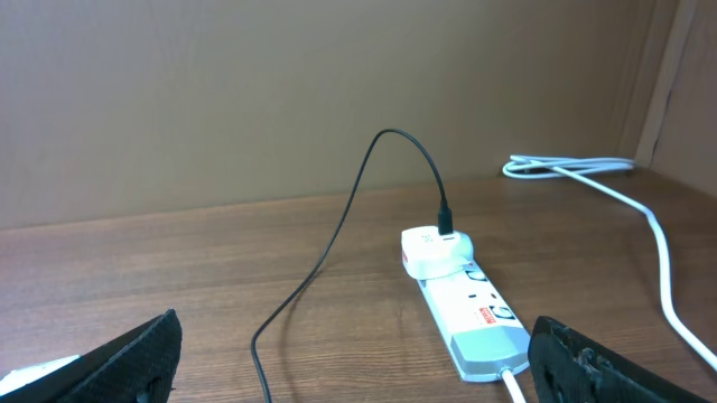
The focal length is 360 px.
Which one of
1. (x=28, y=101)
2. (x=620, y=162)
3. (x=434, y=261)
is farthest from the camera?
(x=620, y=162)

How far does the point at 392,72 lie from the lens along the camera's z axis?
559 millimetres

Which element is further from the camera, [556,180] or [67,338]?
[556,180]

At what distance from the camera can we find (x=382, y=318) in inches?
13.98

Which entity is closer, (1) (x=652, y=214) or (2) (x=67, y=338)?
(2) (x=67, y=338)

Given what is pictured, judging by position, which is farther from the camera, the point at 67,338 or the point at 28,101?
the point at 28,101

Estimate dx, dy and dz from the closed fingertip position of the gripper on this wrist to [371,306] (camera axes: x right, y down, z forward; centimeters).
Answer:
(1.7, 7.3, 27.7)

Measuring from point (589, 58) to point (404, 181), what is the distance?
34.9 centimetres

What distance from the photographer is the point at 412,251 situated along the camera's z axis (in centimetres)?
36.4

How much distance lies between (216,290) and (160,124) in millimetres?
307

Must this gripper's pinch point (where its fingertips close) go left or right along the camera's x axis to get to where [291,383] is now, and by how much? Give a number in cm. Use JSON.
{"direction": "left", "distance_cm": 5.2}

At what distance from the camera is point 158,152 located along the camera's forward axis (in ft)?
1.925

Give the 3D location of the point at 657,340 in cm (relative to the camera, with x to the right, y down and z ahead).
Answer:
(25.3, 11.7, 30.1)

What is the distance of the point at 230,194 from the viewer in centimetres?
62.8

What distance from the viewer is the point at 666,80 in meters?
0.568

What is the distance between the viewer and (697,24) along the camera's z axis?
20.32 inches

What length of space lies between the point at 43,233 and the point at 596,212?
0.856 m

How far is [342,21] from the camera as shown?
52.4cm

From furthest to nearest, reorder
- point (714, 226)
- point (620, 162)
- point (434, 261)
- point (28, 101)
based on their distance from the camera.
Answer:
point (620, 162) → point (28, 101) → point (714, 226) → point (434, 261)

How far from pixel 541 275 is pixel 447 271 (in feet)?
0.374

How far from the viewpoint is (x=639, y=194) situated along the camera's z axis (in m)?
0.537

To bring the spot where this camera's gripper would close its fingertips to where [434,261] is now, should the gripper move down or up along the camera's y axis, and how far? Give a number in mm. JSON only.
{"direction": "down", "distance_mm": 24}

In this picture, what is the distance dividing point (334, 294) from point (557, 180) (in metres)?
0.435

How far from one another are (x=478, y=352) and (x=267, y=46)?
1.578ft

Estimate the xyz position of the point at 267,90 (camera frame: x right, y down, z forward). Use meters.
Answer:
(-0.135, -0.170, 0.557)

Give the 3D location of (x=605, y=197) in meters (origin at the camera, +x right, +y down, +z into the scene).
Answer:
(0.371, -0.005, 0.534)

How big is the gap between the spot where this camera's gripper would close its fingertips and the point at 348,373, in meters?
0.234
